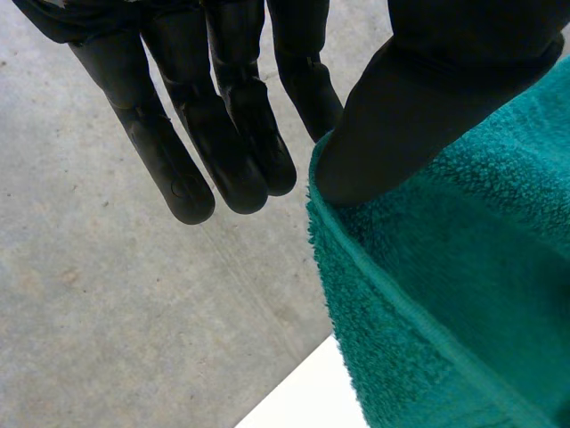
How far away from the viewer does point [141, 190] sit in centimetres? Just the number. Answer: 67.4
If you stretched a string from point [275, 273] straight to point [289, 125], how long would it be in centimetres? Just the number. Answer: 34.4
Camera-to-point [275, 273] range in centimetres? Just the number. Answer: 75.4
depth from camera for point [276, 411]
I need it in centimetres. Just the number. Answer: 63.0
